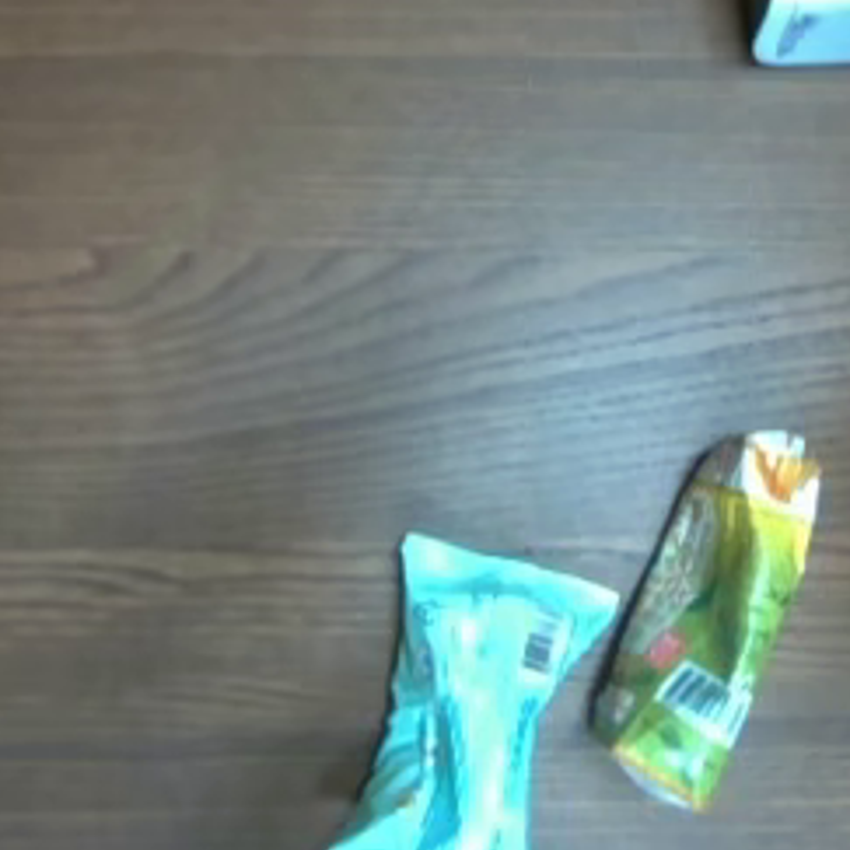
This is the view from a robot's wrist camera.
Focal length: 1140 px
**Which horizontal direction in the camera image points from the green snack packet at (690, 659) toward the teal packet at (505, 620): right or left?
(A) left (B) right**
(A) left

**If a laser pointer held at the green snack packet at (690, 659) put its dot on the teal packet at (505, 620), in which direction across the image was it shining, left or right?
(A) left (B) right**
(A) left

